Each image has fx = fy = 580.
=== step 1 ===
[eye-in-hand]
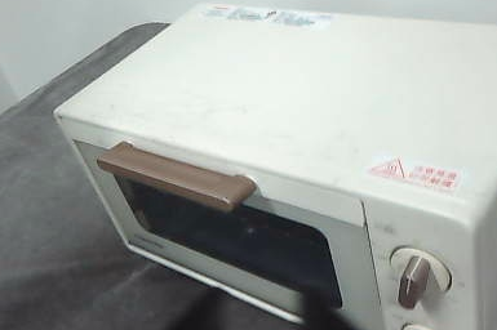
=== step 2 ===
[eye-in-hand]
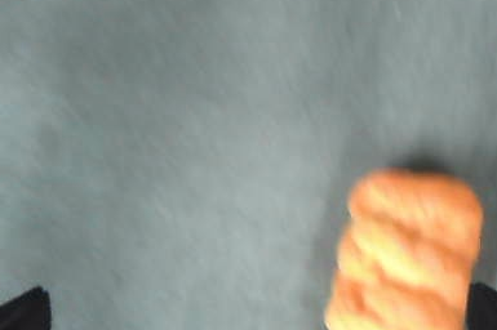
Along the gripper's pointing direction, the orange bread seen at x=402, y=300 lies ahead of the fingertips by 3.6 inches.
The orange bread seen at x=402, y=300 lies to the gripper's right.
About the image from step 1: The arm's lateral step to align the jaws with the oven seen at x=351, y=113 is 2.5 inches to the right.
